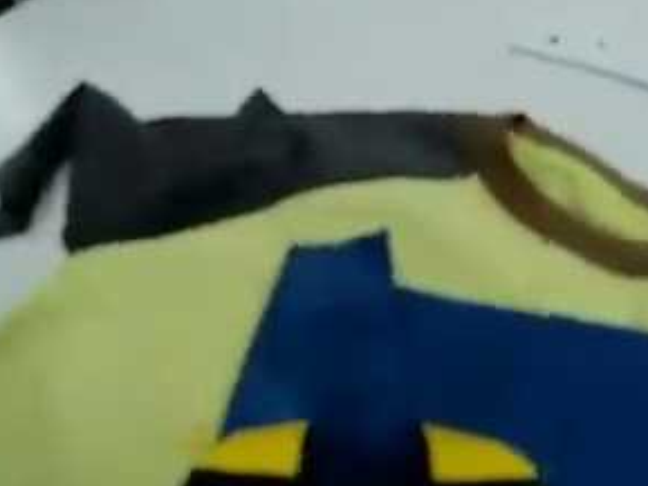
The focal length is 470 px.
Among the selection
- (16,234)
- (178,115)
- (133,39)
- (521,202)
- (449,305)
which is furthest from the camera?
(133,39)

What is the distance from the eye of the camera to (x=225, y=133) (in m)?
0.248

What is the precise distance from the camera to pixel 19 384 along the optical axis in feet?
0.521

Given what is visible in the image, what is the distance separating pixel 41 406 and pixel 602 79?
34.0 centimetres

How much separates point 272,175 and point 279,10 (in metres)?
0.287

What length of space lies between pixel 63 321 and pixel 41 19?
944 mm

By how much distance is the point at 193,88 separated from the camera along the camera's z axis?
12.64 inches

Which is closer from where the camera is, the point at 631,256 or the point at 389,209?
the point at 631,256

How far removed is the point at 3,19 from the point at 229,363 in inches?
59.37

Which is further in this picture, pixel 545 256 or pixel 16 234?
pixel 16 234

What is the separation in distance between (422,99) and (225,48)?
0.201m

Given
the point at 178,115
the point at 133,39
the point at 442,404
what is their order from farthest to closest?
the point at 133,39 → the point at 178,115 → the point at 442,404

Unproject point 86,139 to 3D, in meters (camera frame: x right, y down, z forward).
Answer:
(-0.139, -0.057, 0.244)

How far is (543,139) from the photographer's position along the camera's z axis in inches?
7.74

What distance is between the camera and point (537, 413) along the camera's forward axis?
0.389ft

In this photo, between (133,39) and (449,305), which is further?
(133,39)

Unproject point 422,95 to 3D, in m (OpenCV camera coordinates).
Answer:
(0.057, -0.086, 0.260)

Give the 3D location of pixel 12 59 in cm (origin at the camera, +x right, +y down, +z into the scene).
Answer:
(-49.9, -27.8, 58.4)

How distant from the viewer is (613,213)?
0.523 ft

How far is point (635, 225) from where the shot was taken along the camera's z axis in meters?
0.154

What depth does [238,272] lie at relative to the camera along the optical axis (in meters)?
0.180

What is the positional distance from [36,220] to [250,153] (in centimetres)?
13.7

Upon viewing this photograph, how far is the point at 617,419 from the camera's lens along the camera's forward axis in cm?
10.9
